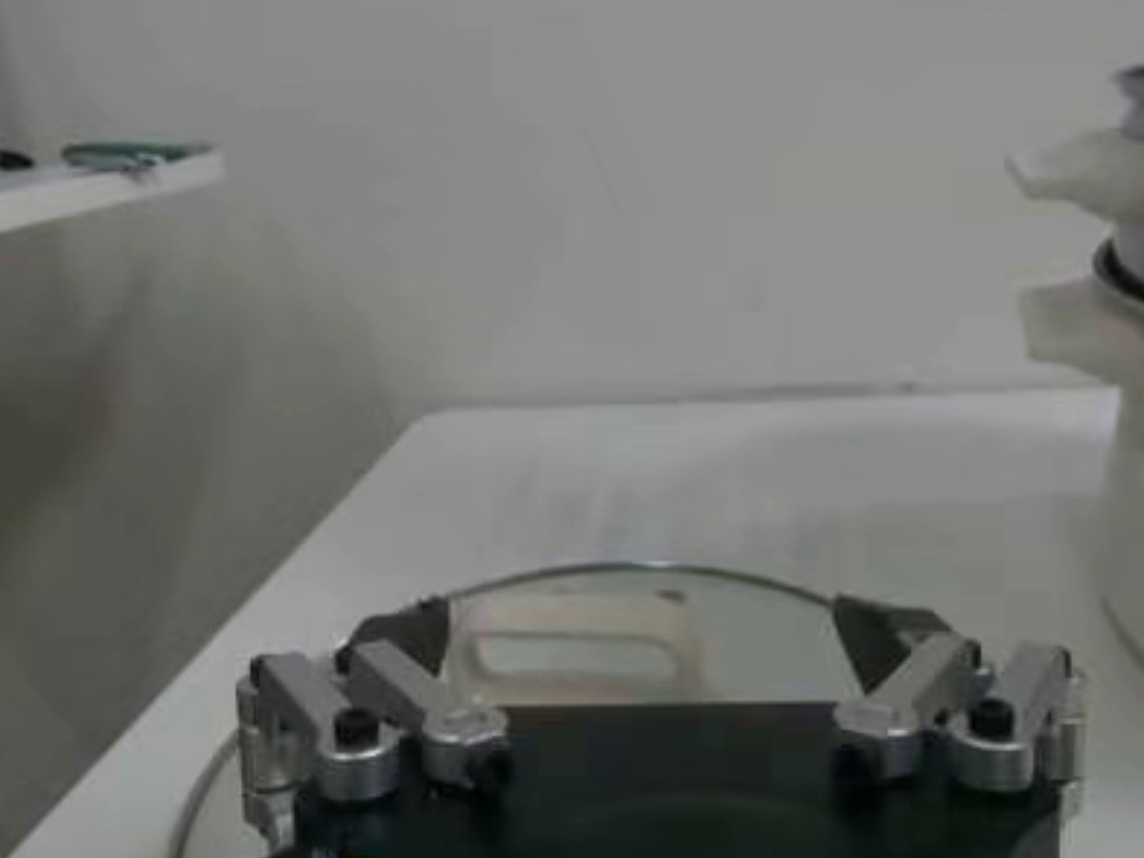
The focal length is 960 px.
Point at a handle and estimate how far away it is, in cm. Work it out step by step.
Location: (1087, 335)
Edges: (1079, 367), (1103, 295)
Size in pixels = √((1103 − 1079)² + (367 − 295)²) = 76 px
Real size ≈ 2.8 cm
Depth = focal length × real size ÷ size in pixels = 960 × 2.8 ÷ 76 = 35.4 cm
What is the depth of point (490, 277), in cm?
70.4
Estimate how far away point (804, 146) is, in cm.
63.8
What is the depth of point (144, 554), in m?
0.823
